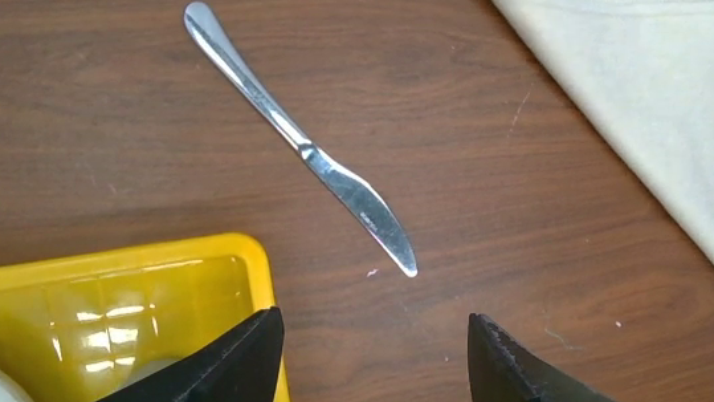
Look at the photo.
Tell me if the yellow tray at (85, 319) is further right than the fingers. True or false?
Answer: false
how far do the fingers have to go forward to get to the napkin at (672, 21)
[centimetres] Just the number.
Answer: 31.9
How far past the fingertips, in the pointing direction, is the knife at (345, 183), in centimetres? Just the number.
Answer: 18.2
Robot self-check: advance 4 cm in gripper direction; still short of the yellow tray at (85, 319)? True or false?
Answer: true
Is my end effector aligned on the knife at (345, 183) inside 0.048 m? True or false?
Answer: false
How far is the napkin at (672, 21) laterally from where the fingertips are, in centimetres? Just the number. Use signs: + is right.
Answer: +22.6
